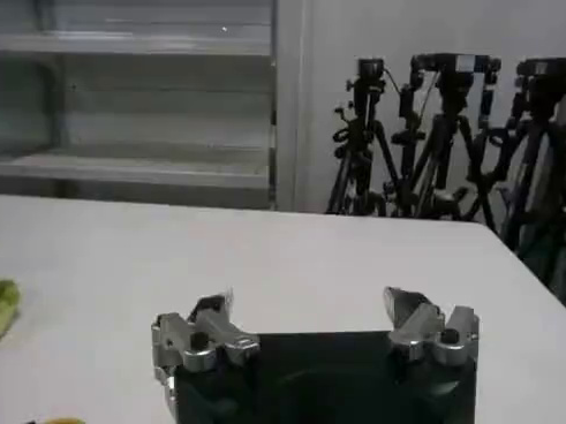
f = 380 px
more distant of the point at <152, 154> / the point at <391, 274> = The point at <152, 154>.
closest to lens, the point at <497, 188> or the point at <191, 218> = The point at <191, 218>.
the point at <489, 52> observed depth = 4.7 feet.
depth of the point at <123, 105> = 4.9 feet.
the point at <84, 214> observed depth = 2.1 feet.
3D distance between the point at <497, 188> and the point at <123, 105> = 4.6 feet.
